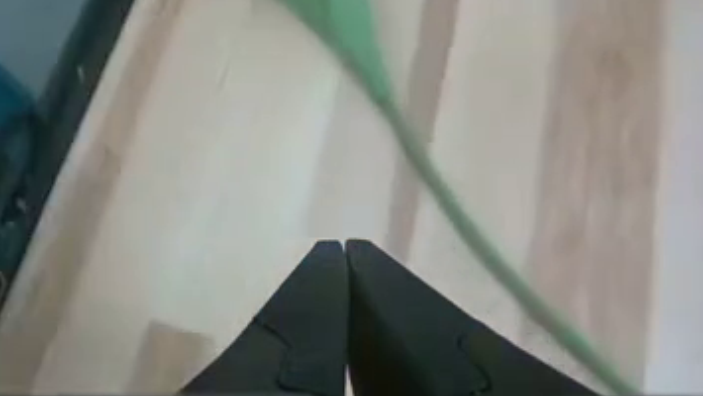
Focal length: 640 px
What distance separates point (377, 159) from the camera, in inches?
10.3
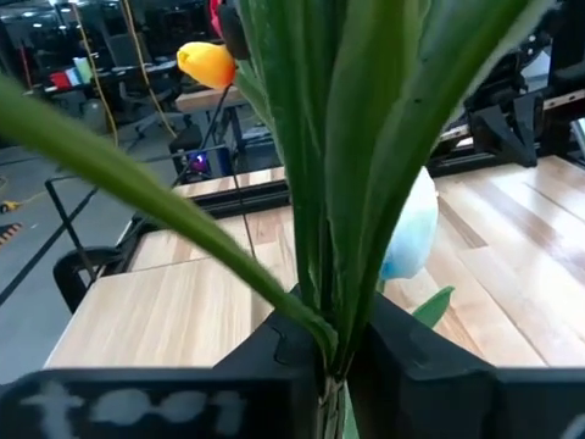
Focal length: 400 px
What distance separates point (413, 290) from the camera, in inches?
17.3
